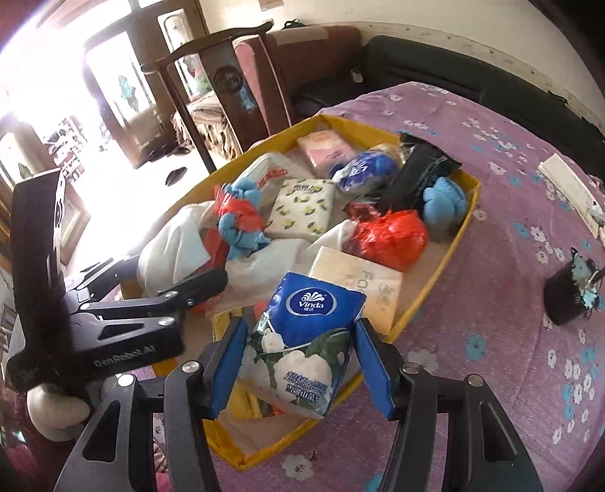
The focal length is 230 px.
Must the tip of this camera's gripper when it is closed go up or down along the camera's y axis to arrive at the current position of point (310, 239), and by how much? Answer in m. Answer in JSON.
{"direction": "up", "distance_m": 0.054}

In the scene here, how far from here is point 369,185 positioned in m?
0.210

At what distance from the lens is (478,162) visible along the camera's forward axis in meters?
0.247

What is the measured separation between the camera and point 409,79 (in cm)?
96.9

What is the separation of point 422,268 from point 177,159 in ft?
8.299

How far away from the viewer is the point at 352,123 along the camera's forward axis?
254mm

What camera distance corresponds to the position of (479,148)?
0.879 feet

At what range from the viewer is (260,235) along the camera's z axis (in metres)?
0.174

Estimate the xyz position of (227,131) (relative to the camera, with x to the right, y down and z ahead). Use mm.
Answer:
(-517, -945, 1453)

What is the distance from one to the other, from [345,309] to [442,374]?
103 millimetres

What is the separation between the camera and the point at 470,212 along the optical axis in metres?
0.155

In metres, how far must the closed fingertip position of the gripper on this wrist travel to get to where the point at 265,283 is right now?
0.052

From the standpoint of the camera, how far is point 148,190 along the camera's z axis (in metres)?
1.823

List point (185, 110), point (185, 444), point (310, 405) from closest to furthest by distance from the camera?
1. point (185, 444)
2. point (310, 405)
3. point (185, 110)

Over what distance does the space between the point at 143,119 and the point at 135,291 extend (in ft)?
9.807

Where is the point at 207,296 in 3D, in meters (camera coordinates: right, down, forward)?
(-0.059, 0.023, 0.141)

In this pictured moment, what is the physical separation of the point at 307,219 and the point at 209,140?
201.2 cm

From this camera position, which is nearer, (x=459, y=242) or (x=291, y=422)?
(x=291, y=422)

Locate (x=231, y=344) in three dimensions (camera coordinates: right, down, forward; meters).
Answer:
(-0.029, 0.036, 0.092)

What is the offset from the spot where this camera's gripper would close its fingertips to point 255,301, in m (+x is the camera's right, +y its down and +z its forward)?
(-0.034, -0.006, 0.041)

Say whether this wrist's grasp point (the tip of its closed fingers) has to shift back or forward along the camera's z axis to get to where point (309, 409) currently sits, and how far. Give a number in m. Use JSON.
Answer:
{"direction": "back", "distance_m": 0.036}

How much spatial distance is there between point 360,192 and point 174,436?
0.224 m

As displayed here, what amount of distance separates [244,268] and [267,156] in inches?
5.13

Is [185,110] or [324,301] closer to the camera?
[324,301]

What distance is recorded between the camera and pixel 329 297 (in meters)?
0.123

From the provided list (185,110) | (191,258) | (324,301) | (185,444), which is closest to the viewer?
(185,444)

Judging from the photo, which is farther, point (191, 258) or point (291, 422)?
point (191, 258)
